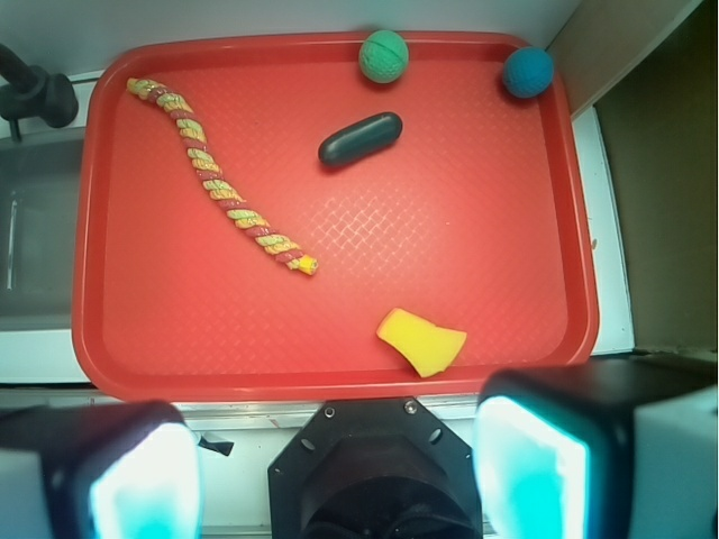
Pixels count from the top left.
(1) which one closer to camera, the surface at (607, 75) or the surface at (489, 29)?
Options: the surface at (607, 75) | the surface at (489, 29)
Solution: the surface at (607, 75)
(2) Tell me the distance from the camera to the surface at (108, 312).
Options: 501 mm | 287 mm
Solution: 287 mm
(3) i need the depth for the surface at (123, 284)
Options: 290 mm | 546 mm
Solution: 290 mm
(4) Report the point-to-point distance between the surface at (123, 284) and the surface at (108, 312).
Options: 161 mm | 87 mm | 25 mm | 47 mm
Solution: 25 mm
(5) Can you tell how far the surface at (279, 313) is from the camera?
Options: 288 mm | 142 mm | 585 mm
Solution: 288 mm
